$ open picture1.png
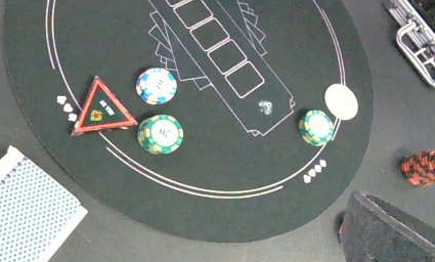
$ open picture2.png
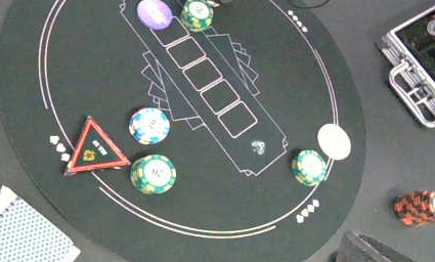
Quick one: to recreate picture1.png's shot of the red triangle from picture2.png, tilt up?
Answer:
no
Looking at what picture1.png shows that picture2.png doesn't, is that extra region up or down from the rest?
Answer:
down
